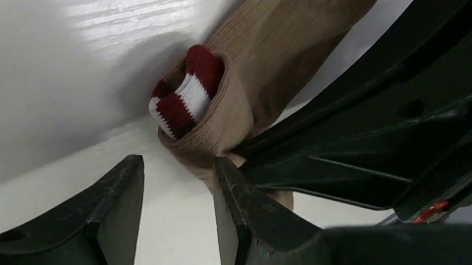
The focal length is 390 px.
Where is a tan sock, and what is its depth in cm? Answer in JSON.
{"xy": [278, 38], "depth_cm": 18.2}
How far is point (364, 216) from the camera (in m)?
0.375
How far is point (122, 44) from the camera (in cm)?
14.5
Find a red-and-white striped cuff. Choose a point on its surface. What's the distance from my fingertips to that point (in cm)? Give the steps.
Where the fingertips would meet: at (177, 162), depth ~ 14.9 cm
Red-and-white striped cuff: at (177, 109), depth ~ 14.8 cm
Forward = object depth - fingertip depth = 14.8 - 14.9 = -0.1 cm
Right of the fingertips ~ 0.0 cm
Down from the fingertips ~ -2.0 cm
Distance = sqrt(forward**2 + right**2 + down**2) = sqrt((-0.1)**2 + 0.0**2 + (-2.0)**2) = 2.0 cm
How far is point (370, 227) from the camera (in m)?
0.035
